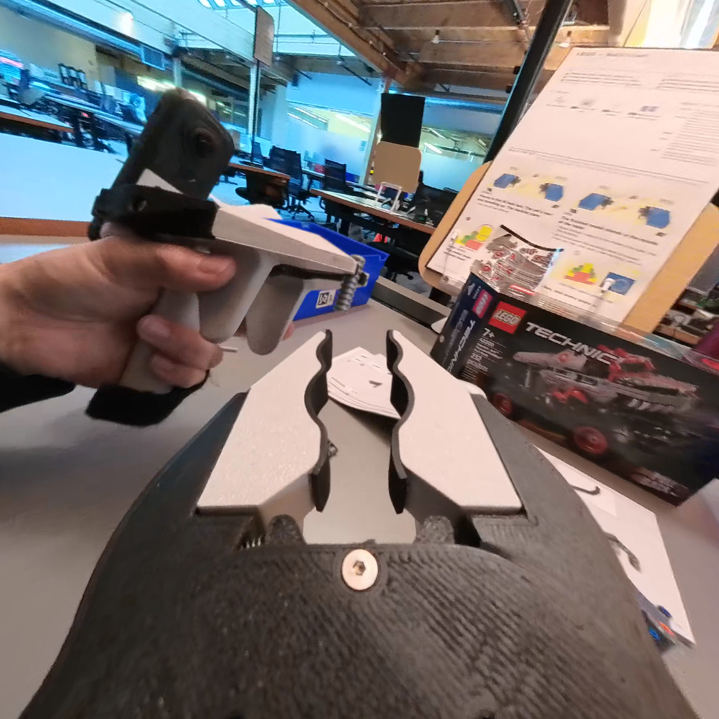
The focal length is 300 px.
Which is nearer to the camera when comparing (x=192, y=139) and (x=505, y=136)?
(x=192, y=139)

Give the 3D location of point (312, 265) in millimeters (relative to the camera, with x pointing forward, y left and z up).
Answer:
(127, 20, 40)

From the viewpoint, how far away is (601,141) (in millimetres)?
442

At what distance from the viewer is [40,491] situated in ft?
0.608

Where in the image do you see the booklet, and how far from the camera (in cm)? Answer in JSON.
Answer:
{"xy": [361, 381], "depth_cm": 36.8}

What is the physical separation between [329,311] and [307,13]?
670.8cm

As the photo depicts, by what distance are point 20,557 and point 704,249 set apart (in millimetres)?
679

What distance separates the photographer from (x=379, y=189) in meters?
1.999

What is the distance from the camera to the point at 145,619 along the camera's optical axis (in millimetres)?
44

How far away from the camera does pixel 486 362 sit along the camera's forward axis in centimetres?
37.6

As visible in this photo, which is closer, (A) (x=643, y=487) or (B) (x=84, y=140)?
(A) (x=643, y=487)

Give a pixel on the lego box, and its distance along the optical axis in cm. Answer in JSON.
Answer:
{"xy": [583, 389], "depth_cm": 32.9}

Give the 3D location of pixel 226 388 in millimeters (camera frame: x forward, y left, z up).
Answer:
(303, 134, -30)

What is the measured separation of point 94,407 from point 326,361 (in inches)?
5.25

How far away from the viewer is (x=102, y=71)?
15.483ft

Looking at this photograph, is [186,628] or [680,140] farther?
[680,140]

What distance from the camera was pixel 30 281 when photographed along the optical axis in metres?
0.147

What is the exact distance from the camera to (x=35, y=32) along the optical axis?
13.548 ft

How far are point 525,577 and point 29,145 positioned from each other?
1.686m
